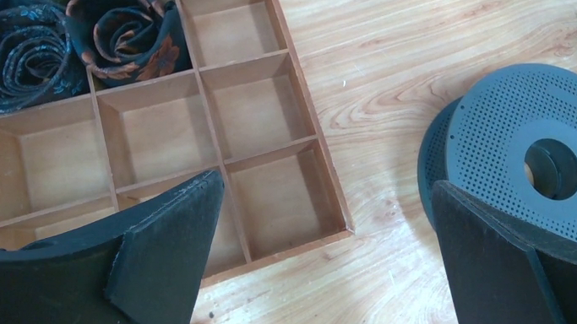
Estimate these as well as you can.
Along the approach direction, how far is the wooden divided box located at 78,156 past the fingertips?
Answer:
about 110 millimeters
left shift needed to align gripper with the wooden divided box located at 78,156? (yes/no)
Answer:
yes
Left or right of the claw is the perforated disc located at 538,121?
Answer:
right
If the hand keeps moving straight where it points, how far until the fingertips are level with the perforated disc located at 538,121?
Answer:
about 141 millimeters
